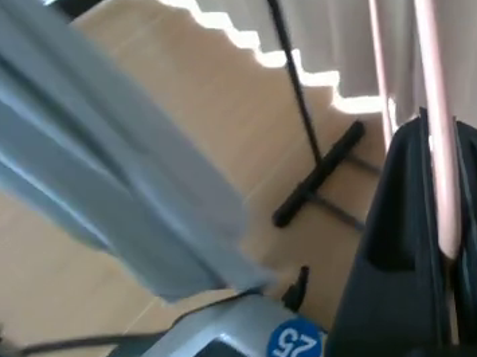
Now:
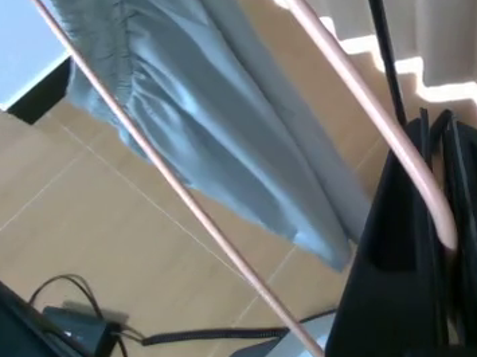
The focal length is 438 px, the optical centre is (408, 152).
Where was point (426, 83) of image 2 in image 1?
[343, 95]
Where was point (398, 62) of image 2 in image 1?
[314, 75]
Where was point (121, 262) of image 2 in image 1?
[4, 269]
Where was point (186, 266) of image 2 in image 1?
[79, 271]
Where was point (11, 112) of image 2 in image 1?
out of view
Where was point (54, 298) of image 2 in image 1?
out of view
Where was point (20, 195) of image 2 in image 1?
out of view
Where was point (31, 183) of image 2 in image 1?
out of view
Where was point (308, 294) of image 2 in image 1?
[209, 296]
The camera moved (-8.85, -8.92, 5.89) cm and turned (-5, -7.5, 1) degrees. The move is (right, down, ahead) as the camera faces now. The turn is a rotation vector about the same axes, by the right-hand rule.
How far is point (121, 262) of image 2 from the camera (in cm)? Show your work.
Same point in image 1: (4, 269)
Lens distortion: too large to triangulate
Depth by eye: about 117.4 cm
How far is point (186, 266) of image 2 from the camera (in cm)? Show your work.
Same point in image 1: (79, 271)
Lens distortion: too large to triangulate
Depth by eye: about 114.5 cm
